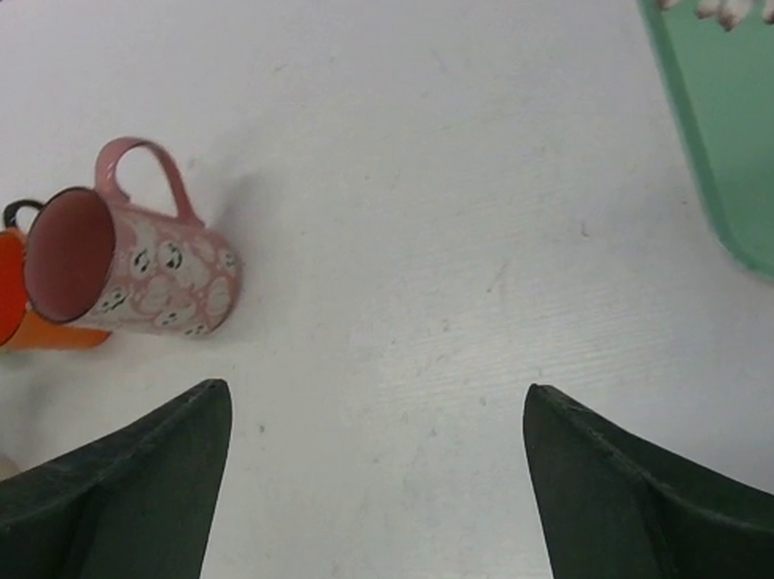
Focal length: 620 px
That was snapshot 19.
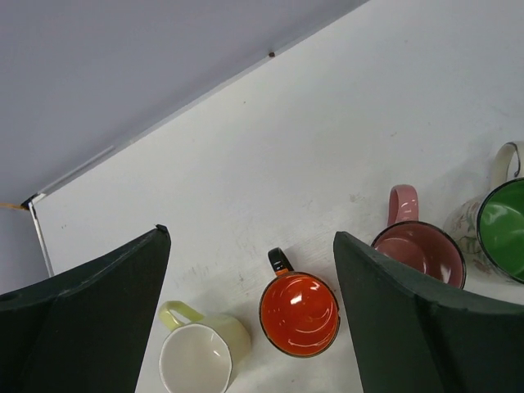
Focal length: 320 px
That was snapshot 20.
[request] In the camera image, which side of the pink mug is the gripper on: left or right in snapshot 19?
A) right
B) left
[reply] A
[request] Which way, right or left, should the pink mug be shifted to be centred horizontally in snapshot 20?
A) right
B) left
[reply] B
